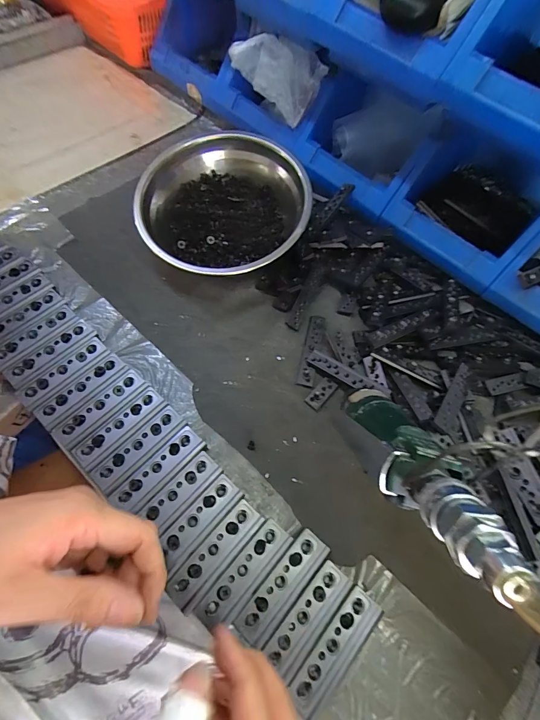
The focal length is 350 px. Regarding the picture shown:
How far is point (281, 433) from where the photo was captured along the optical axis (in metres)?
0.342

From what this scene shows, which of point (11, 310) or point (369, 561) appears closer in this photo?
point (369, 561)

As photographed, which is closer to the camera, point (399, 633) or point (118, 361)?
point (399, 633)

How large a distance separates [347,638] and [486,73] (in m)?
0.467

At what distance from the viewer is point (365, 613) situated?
274mm

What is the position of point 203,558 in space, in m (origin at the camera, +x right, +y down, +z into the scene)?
(-0.053, 0.160, 0.282)

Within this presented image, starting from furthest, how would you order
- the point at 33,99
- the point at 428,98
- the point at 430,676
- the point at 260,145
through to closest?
the point at 33,99, the point at 260,145, the point at 428,98, the point at 430,676

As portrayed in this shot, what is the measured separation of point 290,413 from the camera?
13.89 inches

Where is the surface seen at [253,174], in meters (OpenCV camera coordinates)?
(-0.022, -0.241, 0.454)

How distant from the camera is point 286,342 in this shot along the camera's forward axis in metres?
0.392

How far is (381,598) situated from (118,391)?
29.5 cm

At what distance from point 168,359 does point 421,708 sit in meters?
0.357

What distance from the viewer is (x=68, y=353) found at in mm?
354

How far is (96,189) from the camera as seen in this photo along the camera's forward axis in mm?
474

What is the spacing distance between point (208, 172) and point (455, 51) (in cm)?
28.1

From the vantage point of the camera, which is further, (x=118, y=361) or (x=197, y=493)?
(x=118, y=361)

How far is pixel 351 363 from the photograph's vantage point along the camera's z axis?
0.374 m

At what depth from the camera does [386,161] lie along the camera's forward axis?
0.491 m

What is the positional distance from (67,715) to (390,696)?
0.320m

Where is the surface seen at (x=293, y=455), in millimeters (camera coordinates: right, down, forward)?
(22, 92, 334)

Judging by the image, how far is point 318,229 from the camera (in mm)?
436

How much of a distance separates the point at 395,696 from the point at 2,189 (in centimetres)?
66.6

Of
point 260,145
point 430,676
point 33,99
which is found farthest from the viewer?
point 33,99
